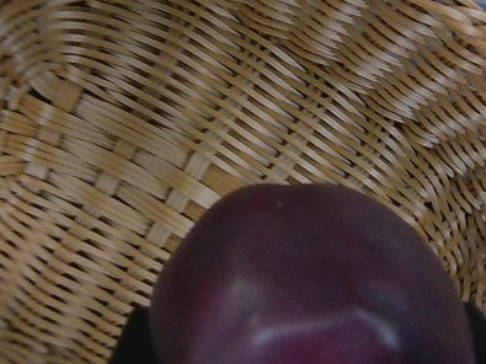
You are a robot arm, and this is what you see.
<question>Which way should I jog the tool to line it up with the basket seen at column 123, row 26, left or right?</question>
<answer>left</answer>
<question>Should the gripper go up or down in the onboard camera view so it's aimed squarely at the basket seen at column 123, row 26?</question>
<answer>up</answer>
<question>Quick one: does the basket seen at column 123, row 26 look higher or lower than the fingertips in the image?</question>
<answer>higher</answer>
